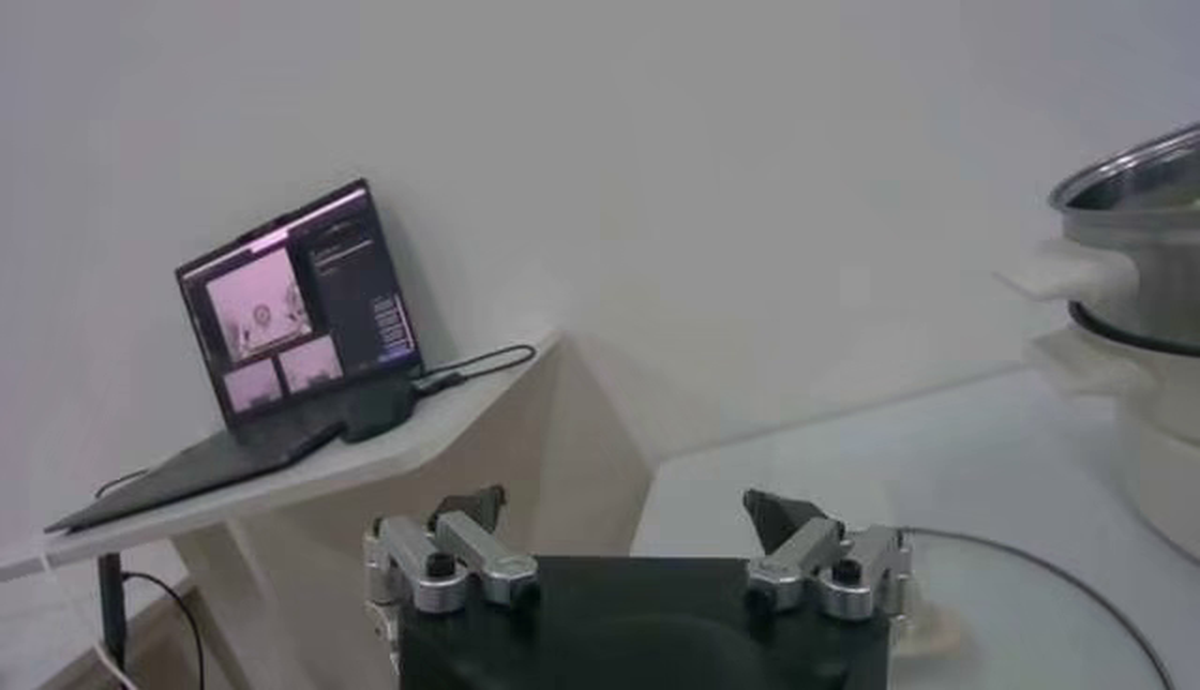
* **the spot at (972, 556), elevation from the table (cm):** 0.0
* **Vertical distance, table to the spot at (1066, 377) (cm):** 13.2
